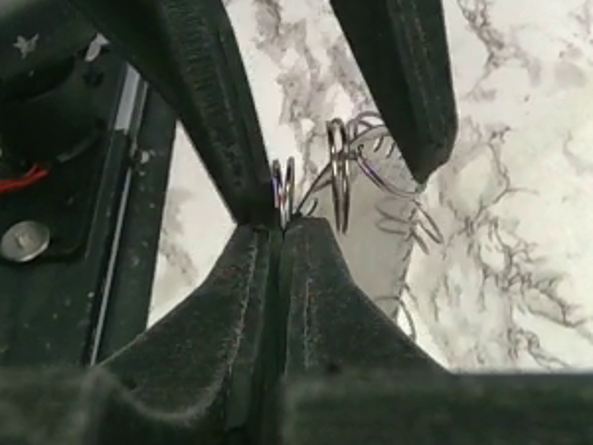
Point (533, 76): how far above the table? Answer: 0.0 inches.
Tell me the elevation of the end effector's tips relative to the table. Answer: 9.4 inches.
